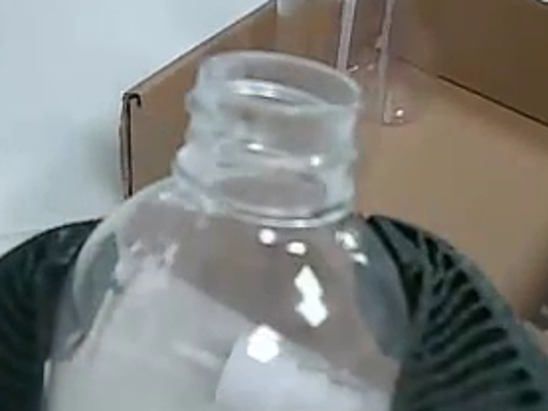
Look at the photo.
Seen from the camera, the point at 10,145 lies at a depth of 34.0 cm.
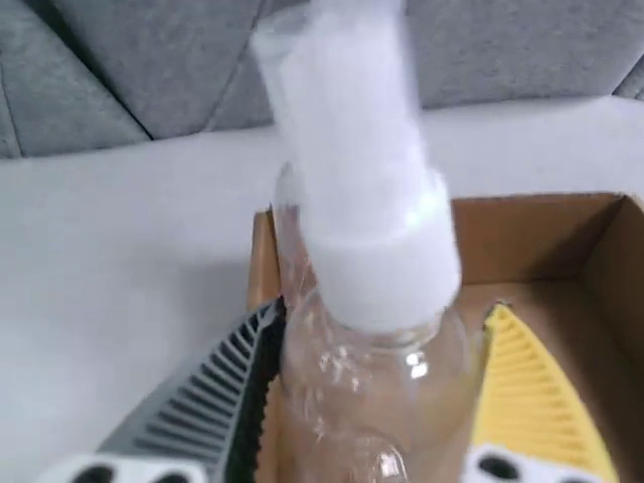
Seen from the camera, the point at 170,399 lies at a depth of 8.7 cm.
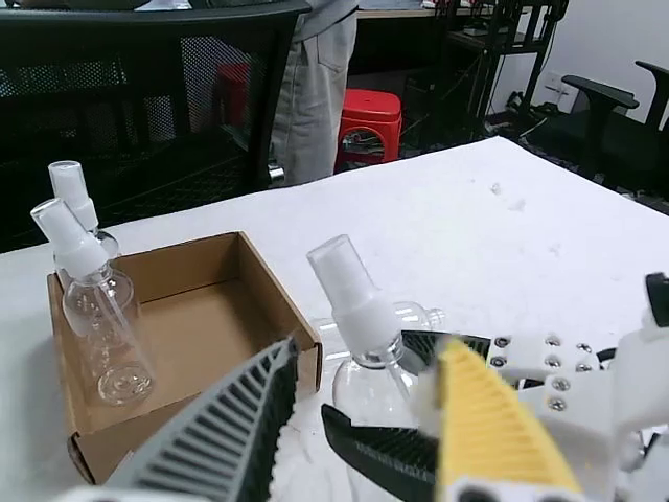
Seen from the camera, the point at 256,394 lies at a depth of 10.6 cm.
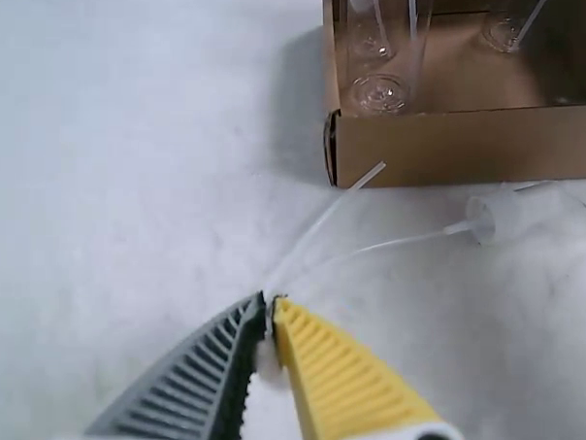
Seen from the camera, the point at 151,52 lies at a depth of 31.4 cm.
